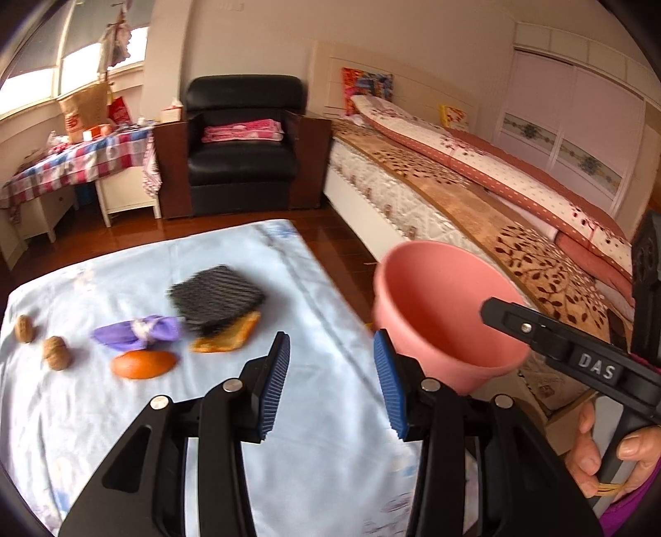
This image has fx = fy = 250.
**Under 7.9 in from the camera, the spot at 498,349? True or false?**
false

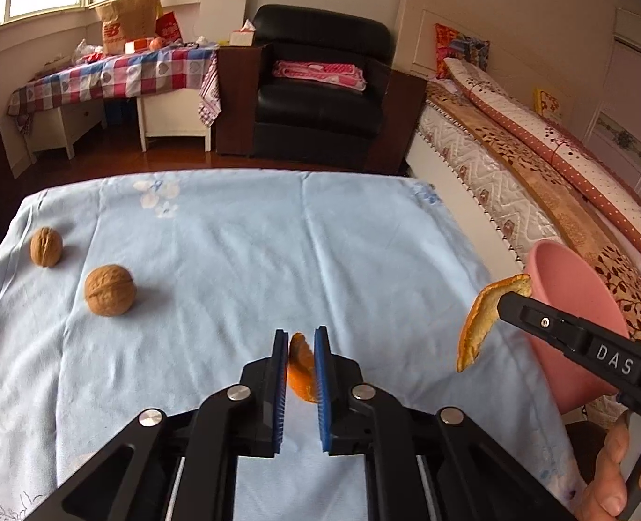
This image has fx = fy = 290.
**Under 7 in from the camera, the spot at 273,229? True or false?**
false

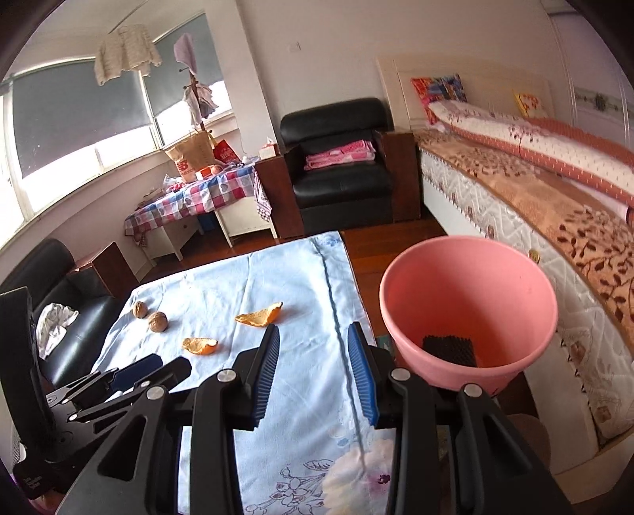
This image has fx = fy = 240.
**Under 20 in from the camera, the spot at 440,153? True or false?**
false

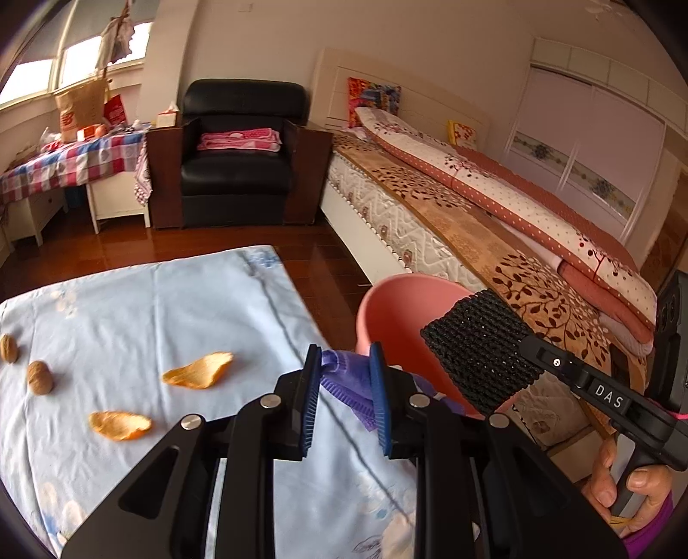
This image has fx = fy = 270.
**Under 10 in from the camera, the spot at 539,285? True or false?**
false

